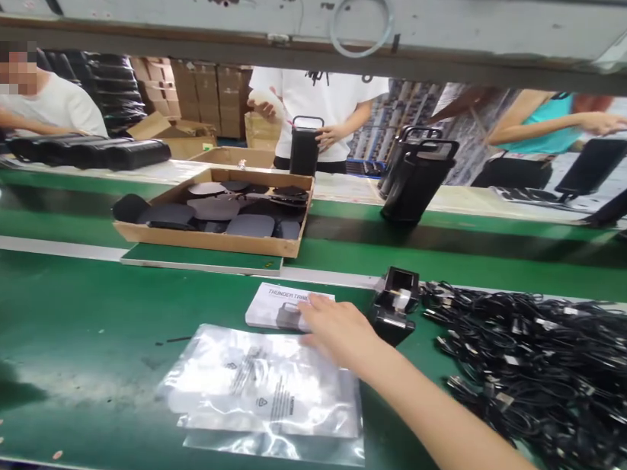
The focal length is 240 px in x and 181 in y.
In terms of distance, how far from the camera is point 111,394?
9.59 inches

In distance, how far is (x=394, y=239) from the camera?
739mm

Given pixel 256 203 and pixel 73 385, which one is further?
pixel 256 203

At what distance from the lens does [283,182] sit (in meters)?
0.77

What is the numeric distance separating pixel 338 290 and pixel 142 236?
1.279 feet

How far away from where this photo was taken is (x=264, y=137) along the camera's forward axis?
182.5 centimetres

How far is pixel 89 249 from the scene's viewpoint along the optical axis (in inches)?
16.20

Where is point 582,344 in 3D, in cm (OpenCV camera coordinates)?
(35.8, 19.3, 32.5)

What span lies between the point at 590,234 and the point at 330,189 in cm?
91.3

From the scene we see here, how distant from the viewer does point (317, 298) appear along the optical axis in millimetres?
347

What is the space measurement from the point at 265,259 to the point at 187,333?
0.637ft

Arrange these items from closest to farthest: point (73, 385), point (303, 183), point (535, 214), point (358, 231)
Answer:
point (73, 385) < point (303, 183) < point (535, 214) < point (358, 231)

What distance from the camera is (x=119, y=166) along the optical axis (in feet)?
2.77

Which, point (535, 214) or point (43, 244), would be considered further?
point (535, 214)

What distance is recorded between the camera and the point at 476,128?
2497 millimetres

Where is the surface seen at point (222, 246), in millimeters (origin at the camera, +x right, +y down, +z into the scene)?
(-169, 29, 432)

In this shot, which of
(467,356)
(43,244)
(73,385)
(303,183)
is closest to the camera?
(73,385)

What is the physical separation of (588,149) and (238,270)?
1230 millimetres

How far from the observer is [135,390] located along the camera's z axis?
0.25 m

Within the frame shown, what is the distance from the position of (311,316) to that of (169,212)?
1.288 feet

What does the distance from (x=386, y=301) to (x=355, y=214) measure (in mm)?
838

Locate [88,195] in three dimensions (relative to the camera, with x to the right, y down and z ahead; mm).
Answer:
(-881, -205, 898)

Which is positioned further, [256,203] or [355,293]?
[256,203]
